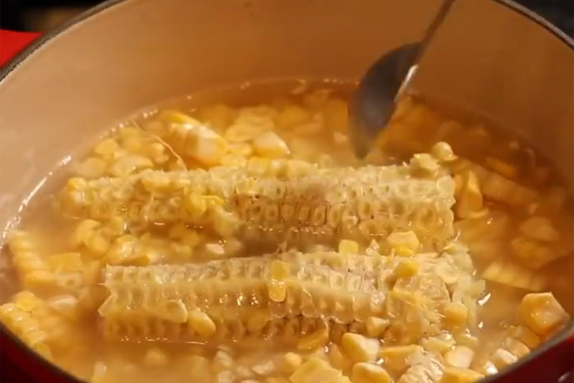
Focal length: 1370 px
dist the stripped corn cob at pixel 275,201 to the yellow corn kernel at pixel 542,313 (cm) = 11
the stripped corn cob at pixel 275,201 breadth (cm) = 3
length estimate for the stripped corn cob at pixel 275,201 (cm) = 15
